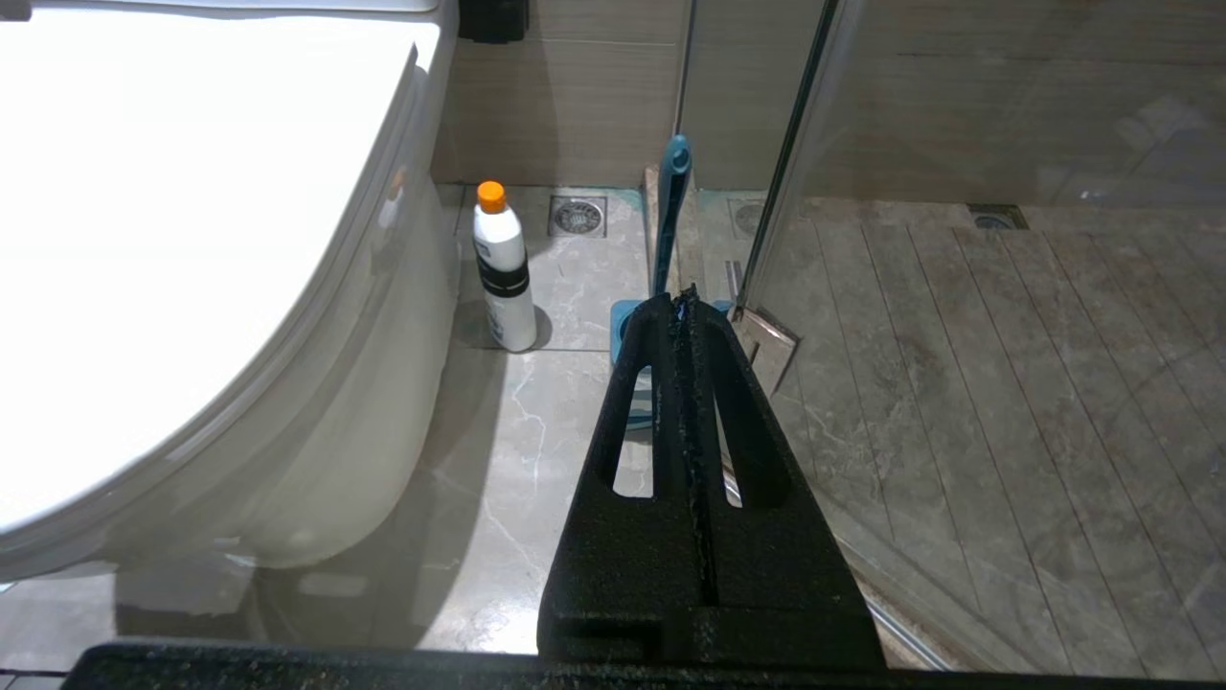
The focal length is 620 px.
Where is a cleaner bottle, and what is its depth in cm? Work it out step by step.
Position in the image: (495, 223)
Endpoints: (479, 269), (526, 262)
Size in the image = √((526 − 479)² + (269 − 262)²) = 48 px
Real size ≈ 6.0 cm
Depth = focal length × real size ÷ size in the image = 620 × 6.0 ÷ 48 = 77.5 cm
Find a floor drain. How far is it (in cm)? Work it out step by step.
Position in the image: (577, 212)
Endpoints: (550, 216), (603, 216)
Size in the image = 603 − 550 = 53 px
Real size ≈ 9.4 cm
Depth = focal length × real size ÷ size in the image = 620 × 9.4 ÷ 53 = 110.0 cm
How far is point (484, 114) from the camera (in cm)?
99.1
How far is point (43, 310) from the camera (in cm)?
38.6
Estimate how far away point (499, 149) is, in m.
1.05
